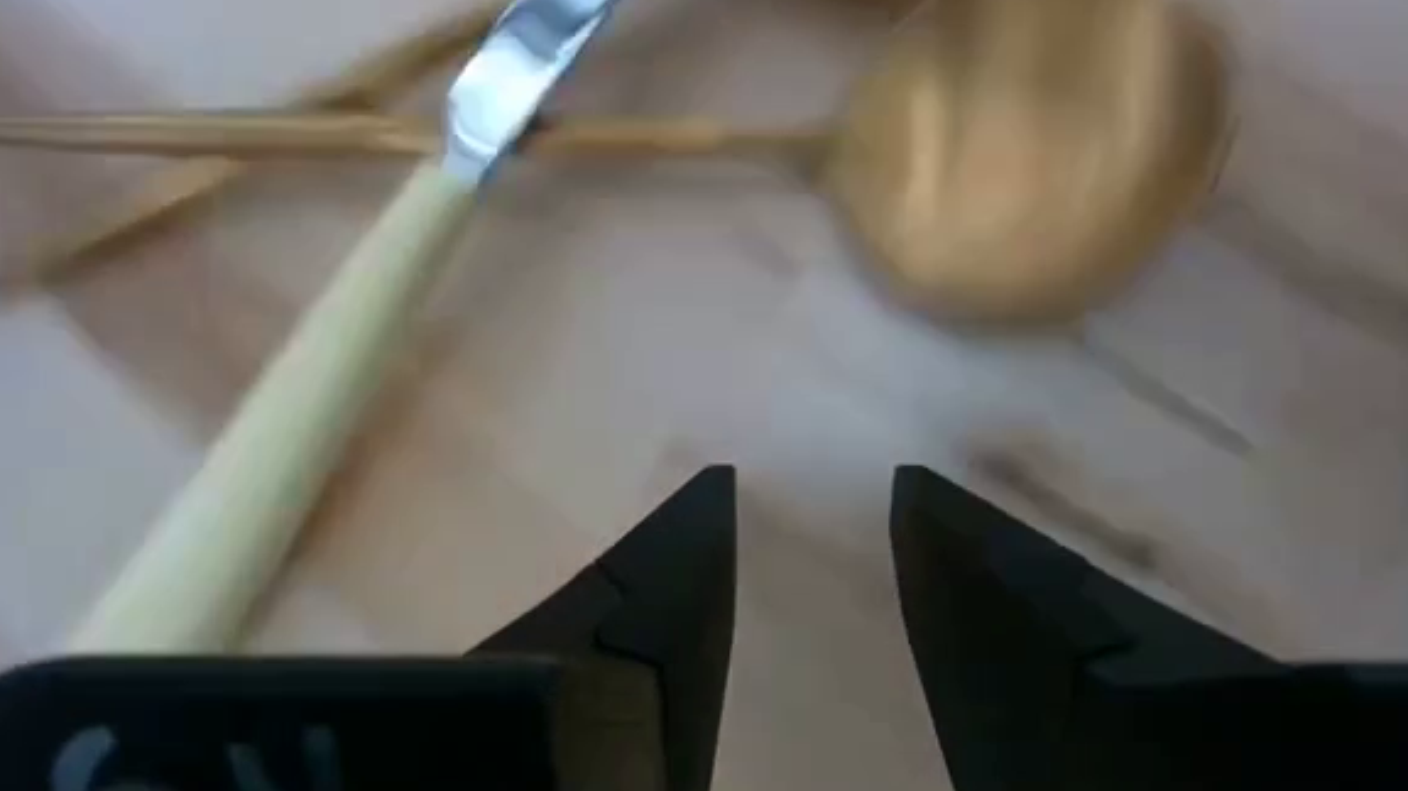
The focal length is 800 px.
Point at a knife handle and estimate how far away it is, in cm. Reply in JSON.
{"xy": [287, 449], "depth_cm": 12.1}
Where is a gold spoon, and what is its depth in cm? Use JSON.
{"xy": [1022, 148], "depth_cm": 10.7}
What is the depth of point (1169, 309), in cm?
10.9
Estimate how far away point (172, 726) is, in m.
0.03
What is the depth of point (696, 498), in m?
0.09
